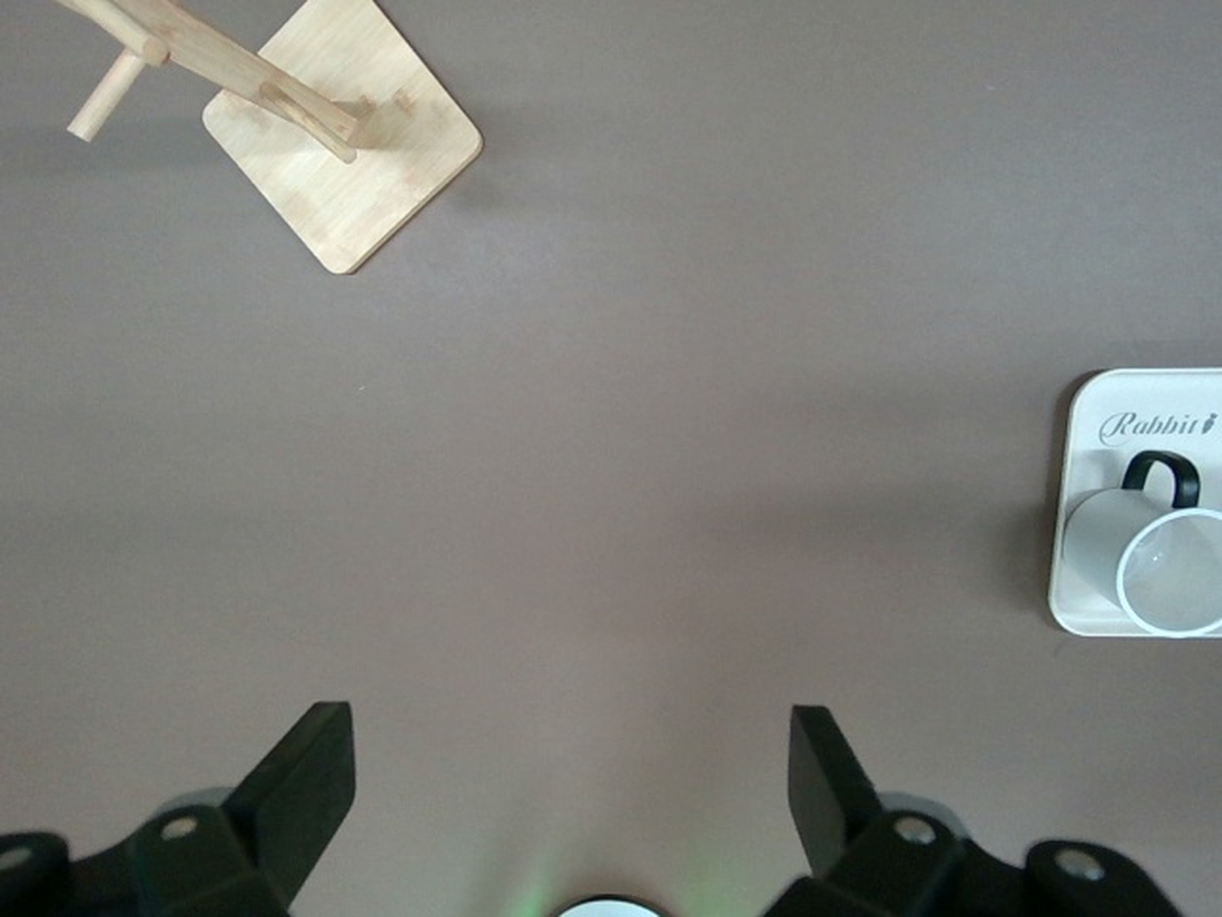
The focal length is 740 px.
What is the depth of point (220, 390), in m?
0.619
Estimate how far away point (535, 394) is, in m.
0.604
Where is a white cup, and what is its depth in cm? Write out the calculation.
Location: (1165, 581)
Edges: (1142, 453), (1142, 629)
Span in pixels = 629 - 453 = 176 px
True span ≈ 13.2 cm
Depth = focal length * true span / span in pixels = 740 * 13.2 / 176 = 55.5 cm
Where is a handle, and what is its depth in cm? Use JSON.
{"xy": [1186, 476], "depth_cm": 51.4}
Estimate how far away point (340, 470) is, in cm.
62.7
